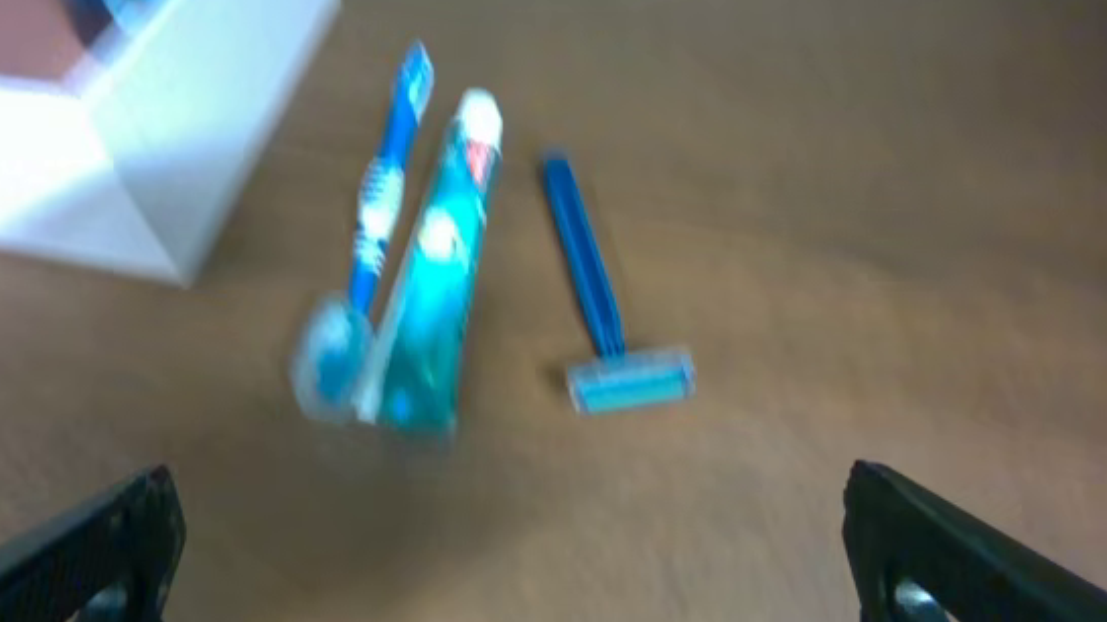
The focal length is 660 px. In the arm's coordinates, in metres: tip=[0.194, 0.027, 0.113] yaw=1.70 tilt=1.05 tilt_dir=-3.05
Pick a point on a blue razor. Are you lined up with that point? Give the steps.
Blue razor: at (649, 377)
Spot straight below the gripper: (476, 618)
Error right in the image ≈ 0.057 m
Error up in the image ≈ 0.071 m
Image right, in the arm's axes = (cos(yaw), sin(yaw)) = (cos(1.70), sin(1.70)) = (-0.129, 0.992)
Image up, in the arm's axes = (-sin(yaw), cos(yaw)) = (-0.992, -0.129)
Move = error right × image right + error up × image up = 0.057 × (-0.129, 0.992) + 0.071 × (-0.992, -0.129) = (-0.078, 0.047) m
New position = tip + move = (0.194, 0.027) + (-0.078, 0.047) = (0.116, 0.074) m
Length of the move = √((-0.078)² + 0.047²) = 0.091 m
Lined up (within 0.02 m)? 0.091 ≥ 0.02, so no
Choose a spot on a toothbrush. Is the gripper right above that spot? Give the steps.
Toothbrush: at (329, 355)
Spot straight below the gripper: (476, 618)
Error right in the image ≈ -0.051 m
Error up in the image ≈ 0.074 m
Image right, in the arm's axes = (cos(yaw), sin(yaw)) = (cos(1.70), sin(1.70)) = (-0.129, 0.992)
Image up, in the arm's axes = (-sin(yaw), cos(yaw)) = (-0.992, -0.129)
Move = error right × image right + error up × image up = -0.051 × (-0.129, 0.992) + 0.074 × (-0.992, -0.129) = (-0.067, -0.060) m
New position = tip + move = (0.194, 0.027) + (-0.067, -0.060) = (0.127, -0.033) m
Length of the move = √((-0.067)² + (-0.060)²) = 0.090 m
Lined up (within 0.02 m)? 0.090 ≥ 0.02, so no
